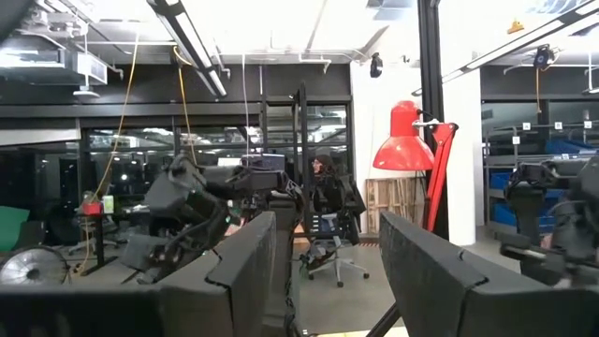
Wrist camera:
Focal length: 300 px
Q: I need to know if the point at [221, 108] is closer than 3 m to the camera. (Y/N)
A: N.
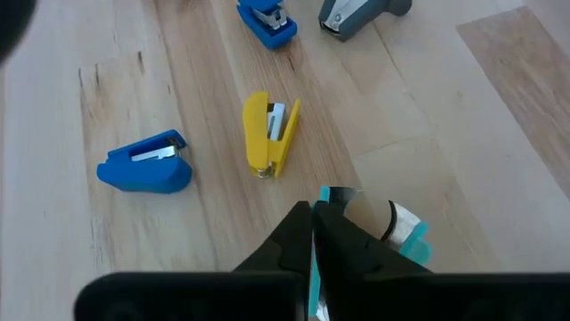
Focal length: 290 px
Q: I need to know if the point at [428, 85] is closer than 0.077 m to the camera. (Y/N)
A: N.
